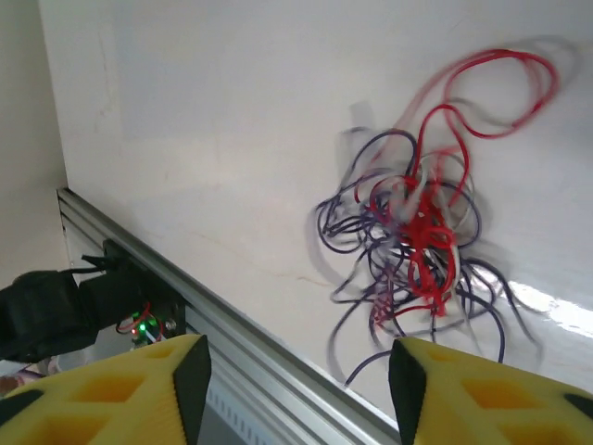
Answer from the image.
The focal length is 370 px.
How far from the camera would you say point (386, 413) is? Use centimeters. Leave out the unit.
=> 23.6
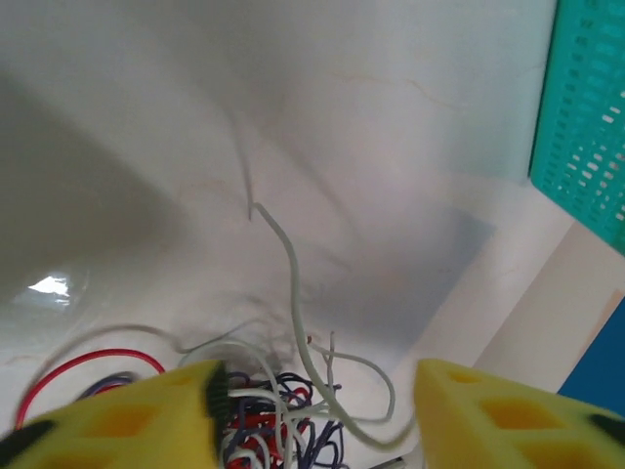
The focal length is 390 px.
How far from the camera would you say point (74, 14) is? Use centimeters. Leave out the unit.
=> 6.9
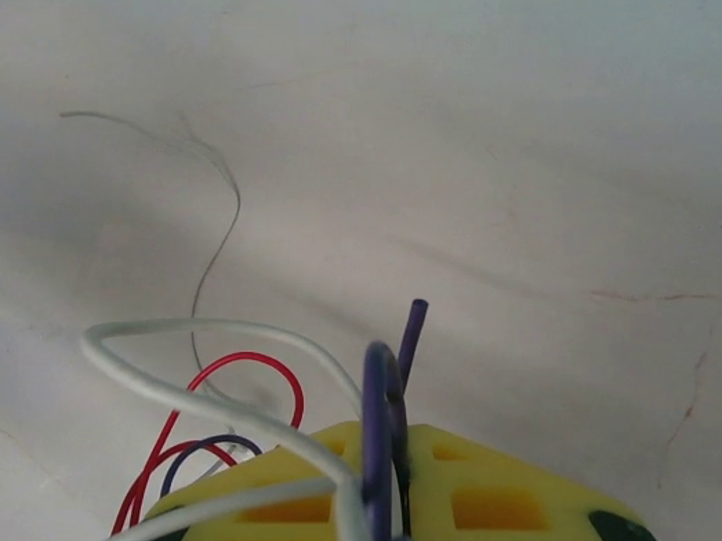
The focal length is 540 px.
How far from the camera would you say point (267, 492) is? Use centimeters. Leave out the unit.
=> 6.9
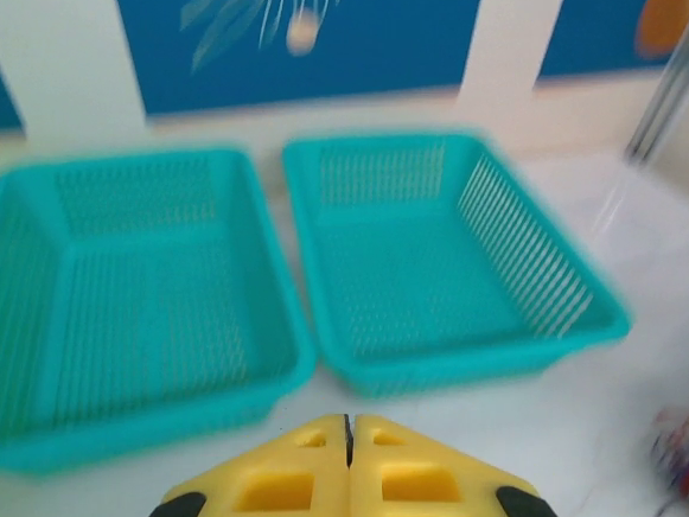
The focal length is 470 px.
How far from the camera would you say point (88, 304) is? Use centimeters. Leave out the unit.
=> 48.6
